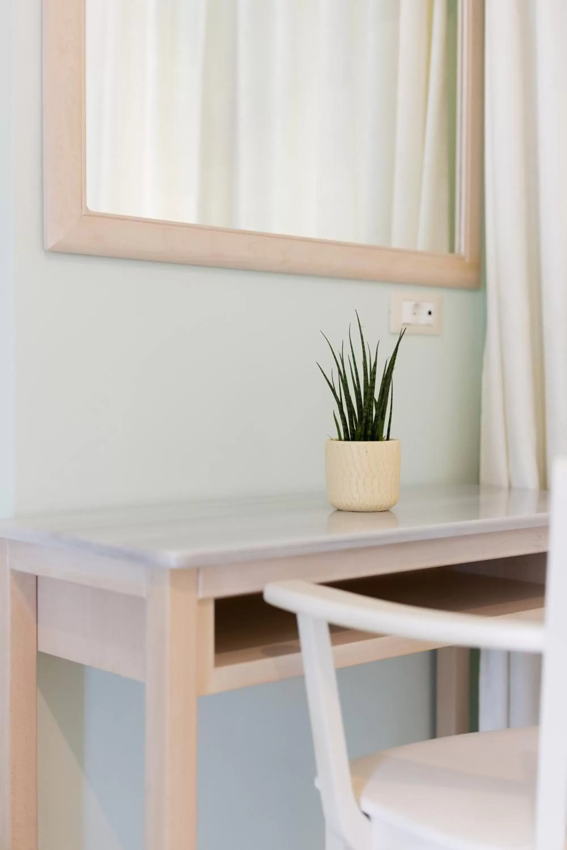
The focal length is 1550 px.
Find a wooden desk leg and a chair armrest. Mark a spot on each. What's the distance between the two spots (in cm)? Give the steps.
Wooden desk leg: pixel (452, 691), depth ≈ 310.0 cm
Chair armrest: pixel (404, 617), depth ≈ 190.5 cm
Difference across the image ≈ 35.2 cm
Depth difference = 310.0 − 190.5 = 119.5 cm
Distance = √(difference across the image² + depth difference²) = √(35.2² + 119.5²) = 124.6 cm
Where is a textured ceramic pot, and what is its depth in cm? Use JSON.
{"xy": [362, 474], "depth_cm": 250.4}
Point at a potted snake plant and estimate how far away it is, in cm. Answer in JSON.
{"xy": [363, 430], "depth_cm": 255.1}
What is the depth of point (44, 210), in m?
2.452
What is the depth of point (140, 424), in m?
2.575
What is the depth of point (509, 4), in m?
2.978
